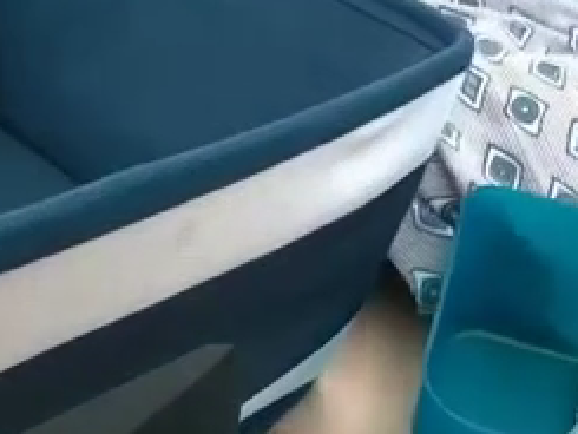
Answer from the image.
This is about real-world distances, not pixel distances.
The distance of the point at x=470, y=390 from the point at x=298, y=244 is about 12.5 cm.
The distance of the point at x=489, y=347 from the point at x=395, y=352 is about 4.0 cm.
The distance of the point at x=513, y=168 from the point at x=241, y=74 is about 11.1 cm.
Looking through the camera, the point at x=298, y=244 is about 18.9 cm away.
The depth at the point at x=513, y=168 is 29.6 cm.
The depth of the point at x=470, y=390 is 27.8 cm.
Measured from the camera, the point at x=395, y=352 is 29.2 cm away.
